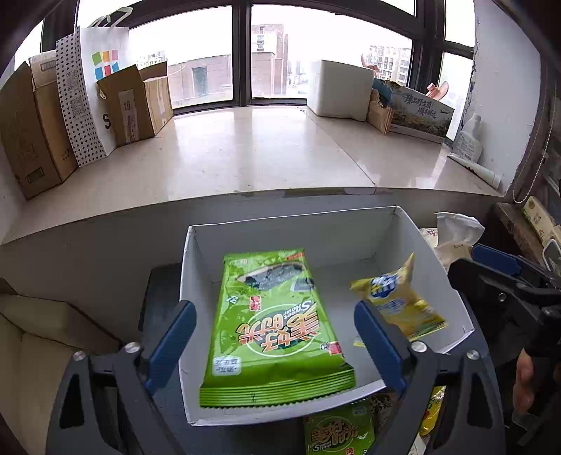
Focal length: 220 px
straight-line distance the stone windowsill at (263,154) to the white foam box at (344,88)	14.8 in
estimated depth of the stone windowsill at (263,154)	13.6 in
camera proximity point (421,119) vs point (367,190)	Point (367,190)
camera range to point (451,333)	6.9 in
